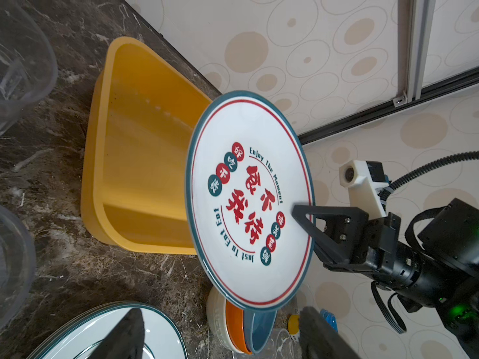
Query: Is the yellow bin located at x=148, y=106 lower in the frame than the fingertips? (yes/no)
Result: no
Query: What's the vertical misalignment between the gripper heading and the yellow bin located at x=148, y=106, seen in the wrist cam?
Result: up 5.0 centimeters
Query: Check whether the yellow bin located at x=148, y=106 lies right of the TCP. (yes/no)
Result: no
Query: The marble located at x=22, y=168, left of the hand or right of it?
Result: left
